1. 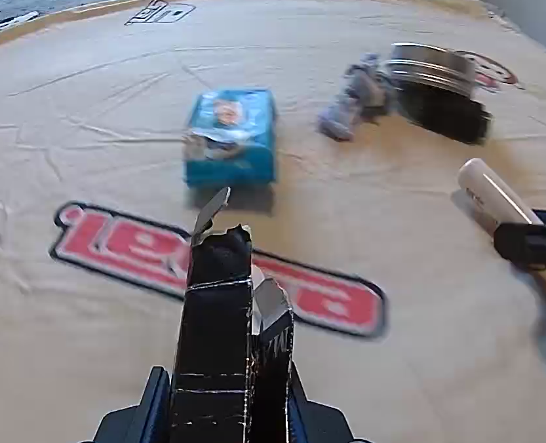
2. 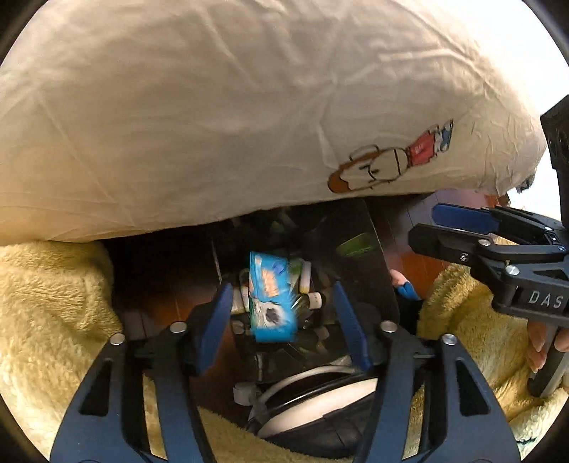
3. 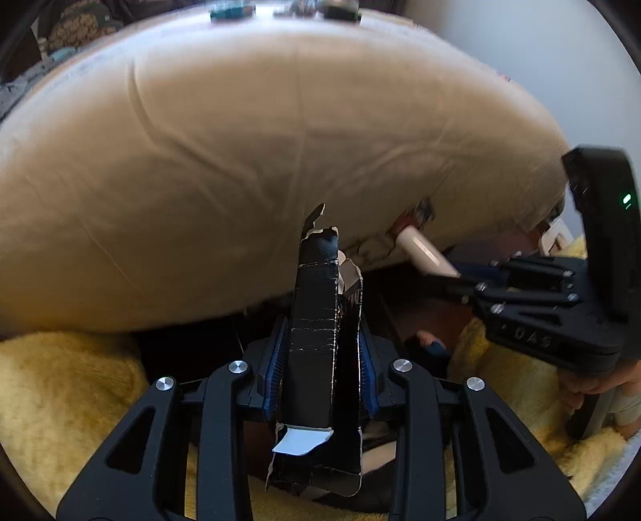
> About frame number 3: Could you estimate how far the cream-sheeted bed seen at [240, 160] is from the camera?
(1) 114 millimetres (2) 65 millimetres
1
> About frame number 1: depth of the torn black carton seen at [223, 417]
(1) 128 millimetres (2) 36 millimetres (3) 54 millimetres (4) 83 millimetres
4
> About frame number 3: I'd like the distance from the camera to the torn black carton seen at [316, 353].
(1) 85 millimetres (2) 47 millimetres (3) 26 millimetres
1
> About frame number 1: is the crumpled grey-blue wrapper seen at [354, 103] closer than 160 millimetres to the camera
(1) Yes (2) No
2
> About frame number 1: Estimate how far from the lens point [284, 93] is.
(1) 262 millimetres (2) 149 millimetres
1
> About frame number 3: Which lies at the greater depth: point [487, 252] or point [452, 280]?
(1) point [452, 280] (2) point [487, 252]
2
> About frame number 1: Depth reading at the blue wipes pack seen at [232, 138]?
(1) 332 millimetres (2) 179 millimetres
2
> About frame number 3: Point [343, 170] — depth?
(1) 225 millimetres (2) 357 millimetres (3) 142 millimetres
3
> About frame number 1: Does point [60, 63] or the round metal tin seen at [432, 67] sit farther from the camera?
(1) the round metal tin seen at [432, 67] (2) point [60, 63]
2
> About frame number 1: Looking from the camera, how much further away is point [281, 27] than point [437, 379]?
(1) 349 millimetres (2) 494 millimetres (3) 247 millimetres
3
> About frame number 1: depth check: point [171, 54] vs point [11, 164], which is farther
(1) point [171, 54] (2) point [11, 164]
1
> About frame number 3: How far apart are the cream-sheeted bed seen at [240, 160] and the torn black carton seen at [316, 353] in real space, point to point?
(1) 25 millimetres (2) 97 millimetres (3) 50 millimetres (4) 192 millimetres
2
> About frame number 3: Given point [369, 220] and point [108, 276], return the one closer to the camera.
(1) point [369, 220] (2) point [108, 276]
2
